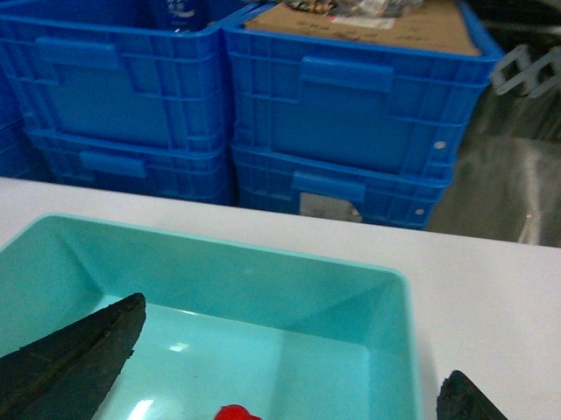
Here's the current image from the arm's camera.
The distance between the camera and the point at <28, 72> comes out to 45 centimeters.
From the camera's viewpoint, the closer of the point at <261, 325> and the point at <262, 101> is the point at <261, 325>.
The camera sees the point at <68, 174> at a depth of 58 centimeters.
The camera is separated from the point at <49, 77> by 46 centimeters.
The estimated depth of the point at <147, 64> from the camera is 42 centimeters.
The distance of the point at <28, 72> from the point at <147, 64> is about 17 centimeters.
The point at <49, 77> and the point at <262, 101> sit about 28 centimeters from each other.
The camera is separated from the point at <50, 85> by 46 centimeters.
